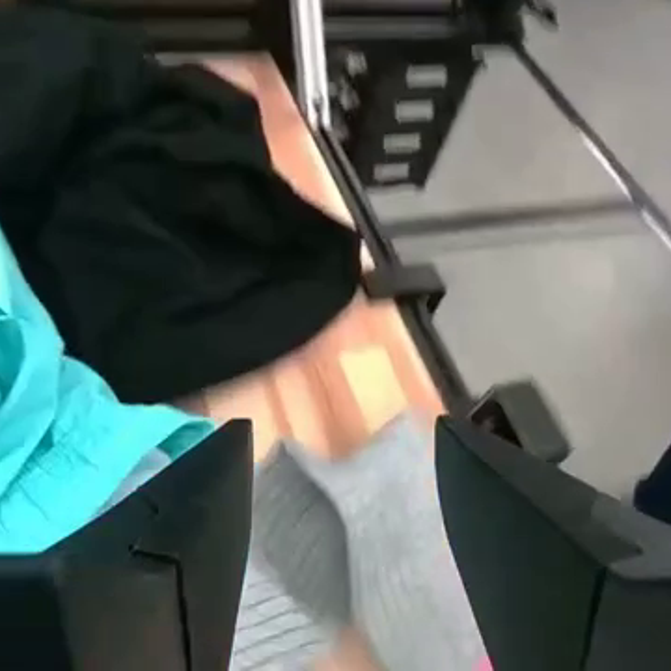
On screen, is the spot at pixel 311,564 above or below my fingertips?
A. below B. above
A
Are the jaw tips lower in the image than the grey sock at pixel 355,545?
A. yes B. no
B
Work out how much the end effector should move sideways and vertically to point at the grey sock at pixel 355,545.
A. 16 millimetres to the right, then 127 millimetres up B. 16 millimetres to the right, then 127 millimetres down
B
